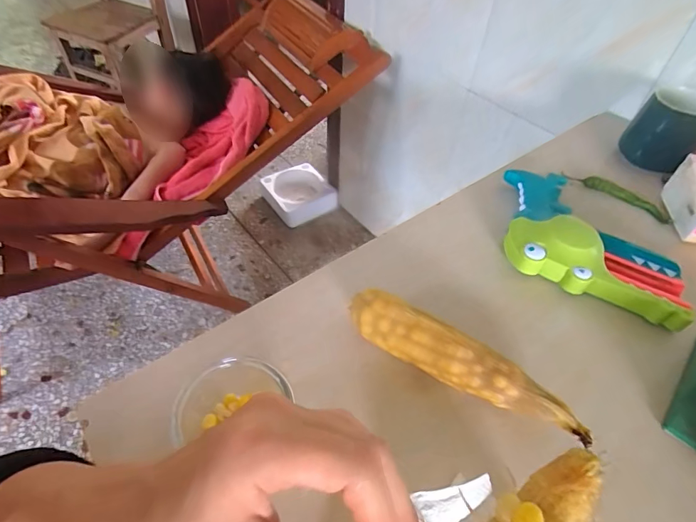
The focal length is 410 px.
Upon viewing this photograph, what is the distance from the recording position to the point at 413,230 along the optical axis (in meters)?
0.457

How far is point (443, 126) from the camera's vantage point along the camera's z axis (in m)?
0.964

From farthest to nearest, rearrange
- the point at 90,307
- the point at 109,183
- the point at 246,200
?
the point at 246,200 > the point at 90,307 > the point at 109,183

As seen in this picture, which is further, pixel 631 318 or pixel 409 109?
pixel 409 109

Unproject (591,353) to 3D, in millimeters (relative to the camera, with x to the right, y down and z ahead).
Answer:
(218, 82, 365)

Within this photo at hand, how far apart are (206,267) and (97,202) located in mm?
450

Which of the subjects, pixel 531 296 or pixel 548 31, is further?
pixel 548 31

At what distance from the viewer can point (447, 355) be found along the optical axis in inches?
12.53

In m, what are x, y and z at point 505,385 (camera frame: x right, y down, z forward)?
(0.119, 0.094, 0.309)

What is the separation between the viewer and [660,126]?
535 millimetres

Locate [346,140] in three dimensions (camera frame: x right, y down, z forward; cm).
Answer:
(-0.3, -38.7, 131.3)

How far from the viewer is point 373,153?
124.5cm

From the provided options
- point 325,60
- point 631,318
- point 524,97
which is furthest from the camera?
point 325,60

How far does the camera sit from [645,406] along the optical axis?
0.336 metres

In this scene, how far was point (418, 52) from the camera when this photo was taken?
91.7 centimetres

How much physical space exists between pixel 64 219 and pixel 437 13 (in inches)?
31.92

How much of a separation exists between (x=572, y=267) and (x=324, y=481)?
350 mm

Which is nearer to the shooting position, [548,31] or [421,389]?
[421,389]

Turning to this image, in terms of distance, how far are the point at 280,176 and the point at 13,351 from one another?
0.936 m

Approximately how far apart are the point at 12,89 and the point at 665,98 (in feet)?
3.876

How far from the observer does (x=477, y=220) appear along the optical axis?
47.7cm

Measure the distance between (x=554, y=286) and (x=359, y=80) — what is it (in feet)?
2.283

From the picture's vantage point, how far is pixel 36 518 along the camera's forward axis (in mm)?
173
